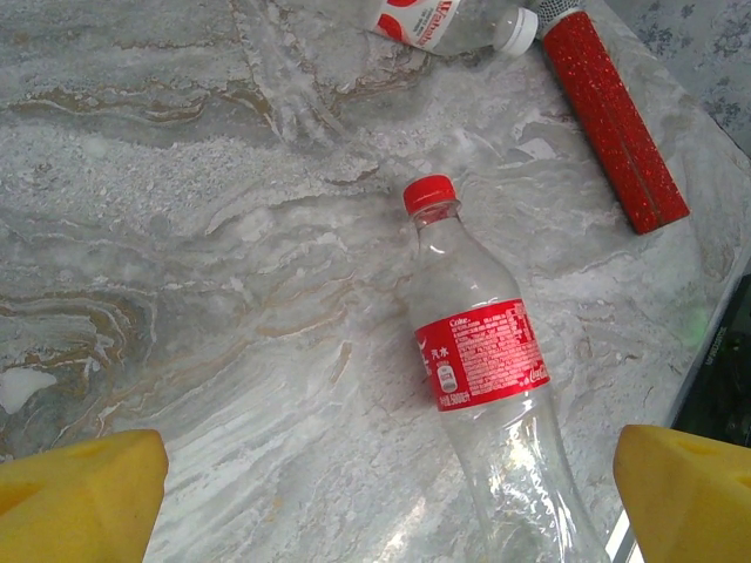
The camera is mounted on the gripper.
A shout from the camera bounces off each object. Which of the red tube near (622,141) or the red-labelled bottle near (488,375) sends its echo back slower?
The red tube.
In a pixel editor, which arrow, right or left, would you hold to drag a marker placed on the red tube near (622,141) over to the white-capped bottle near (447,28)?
Left.
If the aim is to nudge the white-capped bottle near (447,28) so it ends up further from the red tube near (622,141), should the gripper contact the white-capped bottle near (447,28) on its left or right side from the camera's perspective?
Right.
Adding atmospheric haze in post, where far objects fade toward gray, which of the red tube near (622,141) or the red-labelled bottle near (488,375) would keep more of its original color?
The red-labelled bottle.
